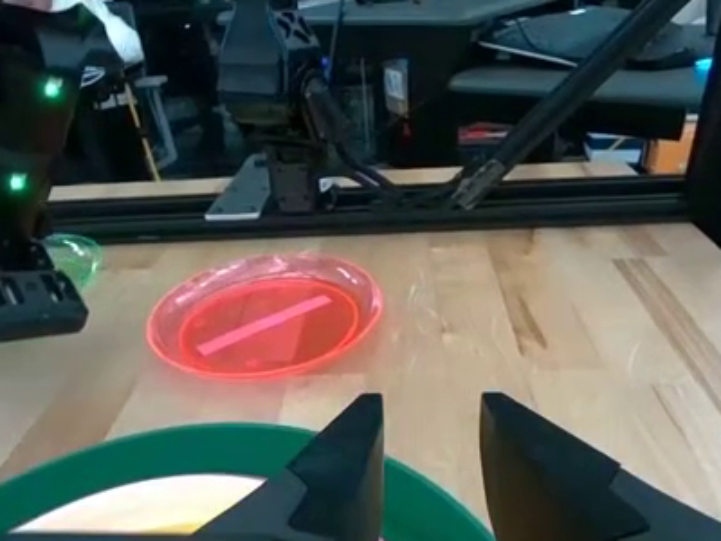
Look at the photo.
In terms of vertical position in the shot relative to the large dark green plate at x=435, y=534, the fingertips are further up.
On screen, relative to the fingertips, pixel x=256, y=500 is lower.
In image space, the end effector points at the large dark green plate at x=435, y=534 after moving down.
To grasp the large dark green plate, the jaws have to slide right.
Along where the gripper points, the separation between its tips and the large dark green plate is 3.3 inches.
